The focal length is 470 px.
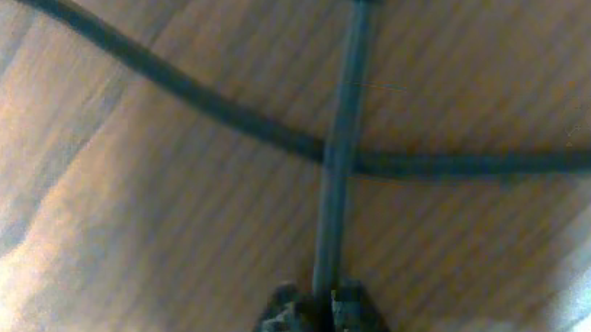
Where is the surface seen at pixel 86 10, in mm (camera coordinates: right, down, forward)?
(-48, -36, 109)

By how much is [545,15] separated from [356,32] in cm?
3.4

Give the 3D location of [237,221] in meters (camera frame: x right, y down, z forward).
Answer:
(-0.013, 0.012, 0.104)

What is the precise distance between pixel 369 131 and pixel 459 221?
0.081ft

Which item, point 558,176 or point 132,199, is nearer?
point 558,176

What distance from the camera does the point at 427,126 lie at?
0.089m

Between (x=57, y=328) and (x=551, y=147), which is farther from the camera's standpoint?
(x=57, y=328)

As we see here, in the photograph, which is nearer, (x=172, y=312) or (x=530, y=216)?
(x=530, y=216)

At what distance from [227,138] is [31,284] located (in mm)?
69

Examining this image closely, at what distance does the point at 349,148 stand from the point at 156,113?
0.045 meters

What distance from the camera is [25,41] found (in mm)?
115

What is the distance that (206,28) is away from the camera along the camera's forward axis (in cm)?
10.1

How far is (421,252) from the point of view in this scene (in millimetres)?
93

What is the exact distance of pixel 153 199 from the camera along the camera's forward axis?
11.0 cm

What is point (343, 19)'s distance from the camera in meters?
0.092

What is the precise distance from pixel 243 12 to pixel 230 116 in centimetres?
2.2

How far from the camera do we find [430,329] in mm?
95

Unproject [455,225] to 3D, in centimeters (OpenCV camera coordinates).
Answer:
(3.1, 1.1, 9.0)

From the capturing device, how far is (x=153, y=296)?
113mm

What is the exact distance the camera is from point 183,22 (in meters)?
0.102

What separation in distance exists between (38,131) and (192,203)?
0.045m
